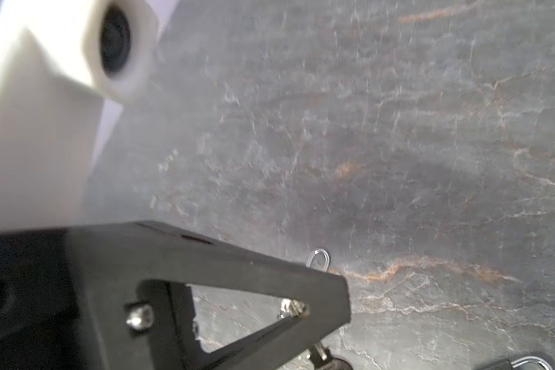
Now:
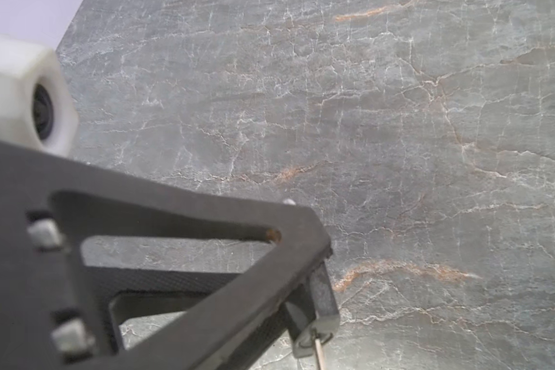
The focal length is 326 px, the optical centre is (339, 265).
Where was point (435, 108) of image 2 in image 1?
[491, 112]
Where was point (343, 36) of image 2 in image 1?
[406, 38]
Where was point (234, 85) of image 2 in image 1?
[301, 84]
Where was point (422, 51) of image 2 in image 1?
[483, 53]
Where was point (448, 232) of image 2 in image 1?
[492, 235]
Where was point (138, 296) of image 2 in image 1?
moved
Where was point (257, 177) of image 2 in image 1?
[317, 171]
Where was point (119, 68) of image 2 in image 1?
[204, 67]
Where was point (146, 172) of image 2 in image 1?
[222, 162]
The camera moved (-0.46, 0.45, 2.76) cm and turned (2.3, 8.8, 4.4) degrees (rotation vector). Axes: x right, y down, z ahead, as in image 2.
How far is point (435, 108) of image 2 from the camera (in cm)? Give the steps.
In image 1: (491, 112)
Lens distortion: small, but non-square pixels can throw off triangulation
Estimated depth: about 28.5 cm
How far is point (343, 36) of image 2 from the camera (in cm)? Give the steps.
In image 1: (406, 38)
Lens distortion: small, but non-square pixels can throw off triangulation
Estimated depth: about 33.1 cm
